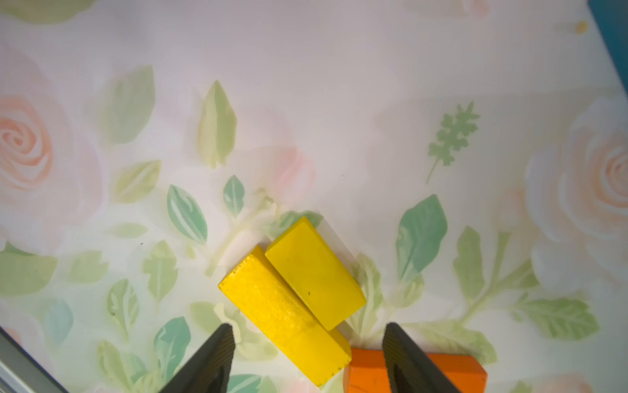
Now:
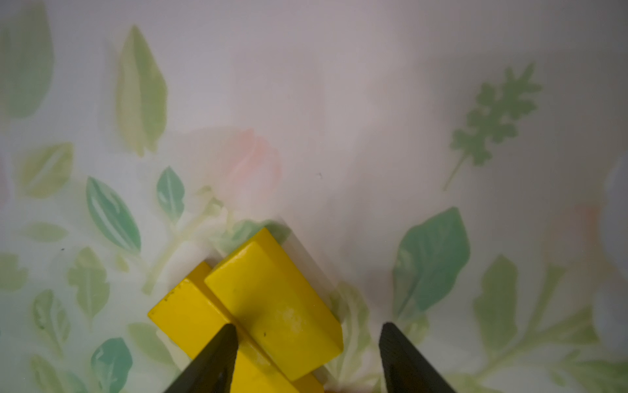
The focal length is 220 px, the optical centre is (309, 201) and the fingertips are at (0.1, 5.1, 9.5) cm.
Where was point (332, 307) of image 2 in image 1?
[353, 274]
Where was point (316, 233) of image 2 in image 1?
[341, 219]
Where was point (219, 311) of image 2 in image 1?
[275, 278]
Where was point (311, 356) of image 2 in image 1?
[343, 309]
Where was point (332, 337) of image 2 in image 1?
[357, 292]
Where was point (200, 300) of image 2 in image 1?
[261, 270]
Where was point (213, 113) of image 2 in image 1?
[268, 136]
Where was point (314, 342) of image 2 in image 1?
[345, 297]
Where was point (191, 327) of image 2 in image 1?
[252, 293]
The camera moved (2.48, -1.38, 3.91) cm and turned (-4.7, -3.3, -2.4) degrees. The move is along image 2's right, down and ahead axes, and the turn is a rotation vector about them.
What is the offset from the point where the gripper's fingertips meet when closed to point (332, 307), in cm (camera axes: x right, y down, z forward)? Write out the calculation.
Same point in image 1: (353, 274)
Lens distortion: small
With the camera's turn undone = (353, 274) rotated by (4.7, 3.3, 2.4) degrees = (362, 257)
Shift in y = 257 - 307 = -50 px
Pixels from centre = 257 - 201 = 56 px
Depth = (focal length · move down - pixels from centre · move ahead) / shift = (220 · (-1.38) - 56 · 3.91) / (-50) = (-303.6 - 218.96) / (-50) = -522.56 / (-50) = 10.5 cm
Right of the camera ≈ 1.1 cm
Down from the camera ≈ 4.7 cm
From the fingertips = (right, down, depth) - fingertips = (1.1, 4.7, 10.5) - (0.1, 5.1, 9.5) = (1.0, -0.4, 1.0) cm
Is that point where the fingertips would close? maybe
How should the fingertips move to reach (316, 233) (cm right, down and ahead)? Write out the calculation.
Same point in image 1: (341, 219)
Lens distortion: small
With the camera's turn undone = (341, 219) rotated by (4.7, 3.3, 2.4) degrees = (354, 203)
Shift in x = 354 - 316 = 38 px
Pixels from centre = 354 - 309 = 45 px
Depth = (focal length · move right - pixels from centre · move ahead) / shift = (220 · 2.48 - 45 · 3.91) / 38 = (545.6 - 175.95) / 38 = 369.65 / 38 = 9.7 cm
Right of the camera = (x - centre x) · depth / focal length = (316 - 309) · 9.7 / 220 = 0.3 cm
Down from the camera = (y - centre y) · depth / focal length = (233 - 201) · 9.7 / 220 = 1.4 cm
From the fingertips = (right, down, depth) - fingertips = (0.3, 1.4, 9.7) - (0.1, 5.1, 9.5) = (0.2, -3.7, 0.2) cm
Is that point where the fingertips would close? no
